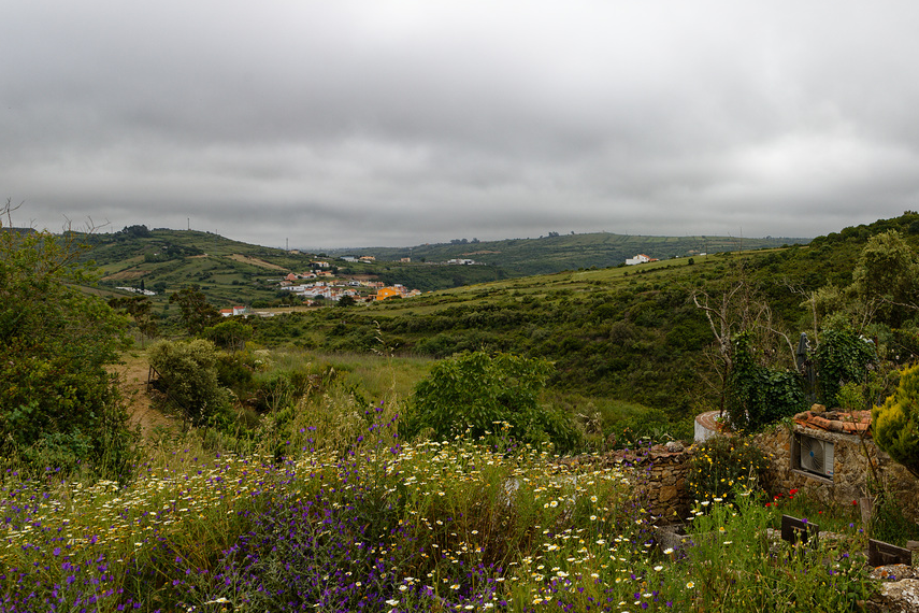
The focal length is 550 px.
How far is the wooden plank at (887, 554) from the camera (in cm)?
360.7
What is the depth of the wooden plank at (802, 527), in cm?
361.1
